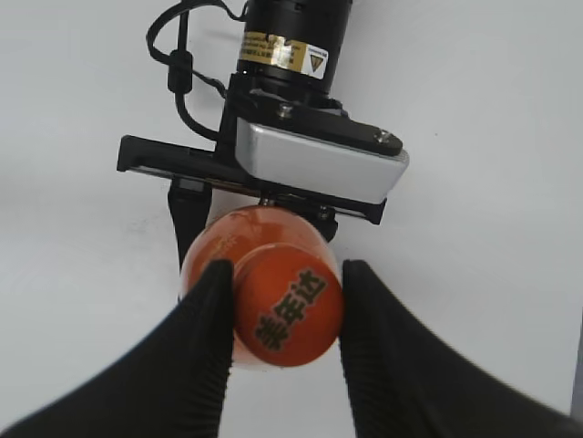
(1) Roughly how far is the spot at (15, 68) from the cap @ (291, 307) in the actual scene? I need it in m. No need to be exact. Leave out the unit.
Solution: 0.35
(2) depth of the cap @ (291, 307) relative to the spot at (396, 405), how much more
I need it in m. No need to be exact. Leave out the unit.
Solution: 0.04
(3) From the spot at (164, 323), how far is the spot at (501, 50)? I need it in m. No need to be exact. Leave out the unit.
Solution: 0.47
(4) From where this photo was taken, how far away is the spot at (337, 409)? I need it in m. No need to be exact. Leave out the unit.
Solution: 0.42
